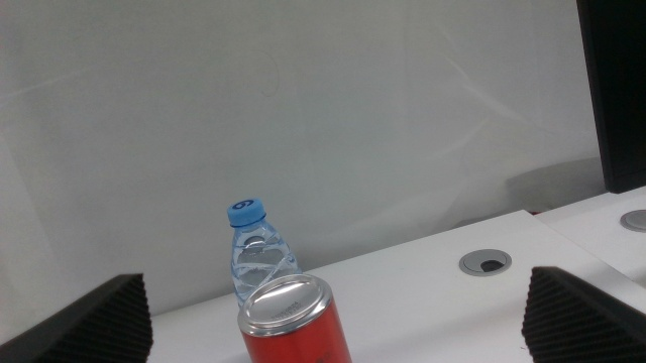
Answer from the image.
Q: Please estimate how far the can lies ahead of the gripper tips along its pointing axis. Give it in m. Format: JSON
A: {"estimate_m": 0.143}
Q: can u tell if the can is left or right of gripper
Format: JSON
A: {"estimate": "left"}
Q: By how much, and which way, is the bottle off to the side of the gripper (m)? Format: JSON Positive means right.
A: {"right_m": -0.060}
